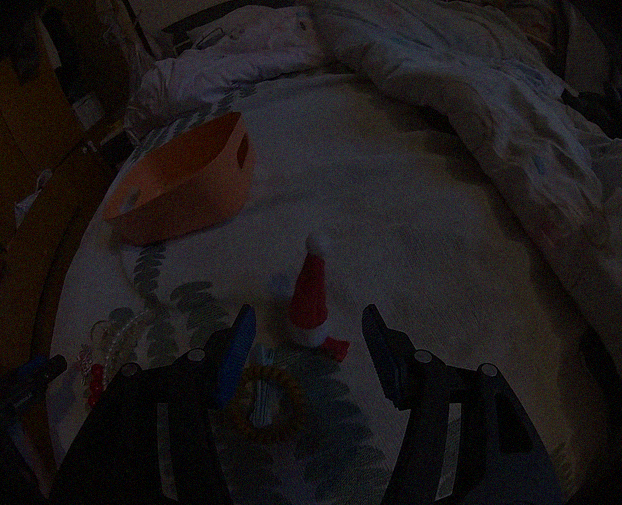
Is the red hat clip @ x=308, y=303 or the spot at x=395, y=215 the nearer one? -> the red hat clip @ x=308, y=303
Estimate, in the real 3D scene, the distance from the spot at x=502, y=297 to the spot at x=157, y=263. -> 32.4 cm
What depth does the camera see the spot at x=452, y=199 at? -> 19.3 cm
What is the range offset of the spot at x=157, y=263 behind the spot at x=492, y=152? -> 5.0 cm
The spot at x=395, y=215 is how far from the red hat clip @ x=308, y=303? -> 11.2 cm
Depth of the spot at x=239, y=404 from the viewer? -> 13.3 cm
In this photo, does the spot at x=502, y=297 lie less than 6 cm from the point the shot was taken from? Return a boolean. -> false
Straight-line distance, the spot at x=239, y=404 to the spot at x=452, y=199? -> 24.3 cm
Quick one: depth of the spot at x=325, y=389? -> 13.0 cm
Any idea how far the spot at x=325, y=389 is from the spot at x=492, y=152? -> 25.9 cm
